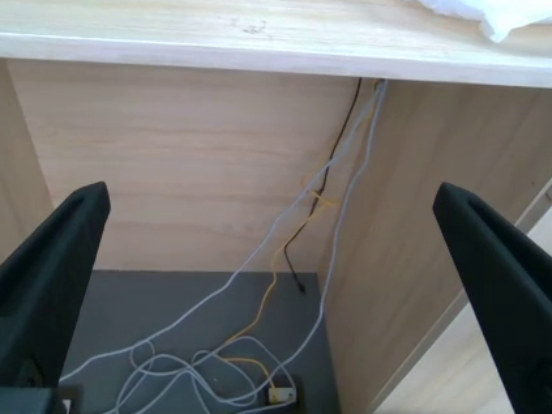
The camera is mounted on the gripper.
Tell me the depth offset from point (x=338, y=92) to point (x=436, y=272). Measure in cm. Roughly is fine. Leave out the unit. -22
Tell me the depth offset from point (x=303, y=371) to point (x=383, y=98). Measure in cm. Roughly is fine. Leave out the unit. -26
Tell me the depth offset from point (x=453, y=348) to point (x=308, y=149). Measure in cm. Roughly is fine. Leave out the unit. 29
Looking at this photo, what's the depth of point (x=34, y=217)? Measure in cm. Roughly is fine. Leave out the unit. 96
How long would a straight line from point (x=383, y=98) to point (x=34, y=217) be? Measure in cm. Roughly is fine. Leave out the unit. 79
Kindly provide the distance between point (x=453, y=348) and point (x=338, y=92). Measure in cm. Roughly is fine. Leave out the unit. 52
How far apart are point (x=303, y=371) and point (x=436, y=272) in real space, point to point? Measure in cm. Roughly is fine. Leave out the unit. 59
